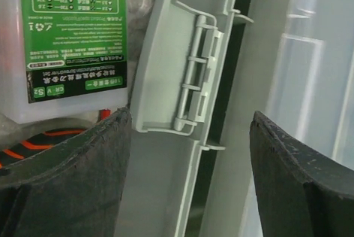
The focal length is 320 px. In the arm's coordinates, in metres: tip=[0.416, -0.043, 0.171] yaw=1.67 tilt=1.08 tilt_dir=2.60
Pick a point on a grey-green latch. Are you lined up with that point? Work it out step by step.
Grey-green latch: pixel (180, 71)
Where the gripper would land if it went straight down: (72, 89)
Gap right in the picture ≈ 0.051 m
Gap up in the picture ≈ 0.012 m
Picture right, in the arm's axes = (cos(yaw), sin(yaw)) = (cos(1.67), sin(1.67)) = (-0.099, 0.995)
Picture up, in the arm's axes = (-sin(yaw), cos(yaw)) = (-0.995, -0.099)
Move = gap right × picture right + gap up × picture up = 0.051 × (-0.099, 0.995) + 0.012 × (-0.995, -0.099) = (-0.017, 0.050) m
Goal = tip + move = (0.416, -0.043) + (-0.017, 0.050) = (0.399, 0.007) m
Length of the move = √((-0.017)² + 0.050²) = 0.053 m
Lined up (within 0.02 m)? 0.053 ≥ 0.02, so no
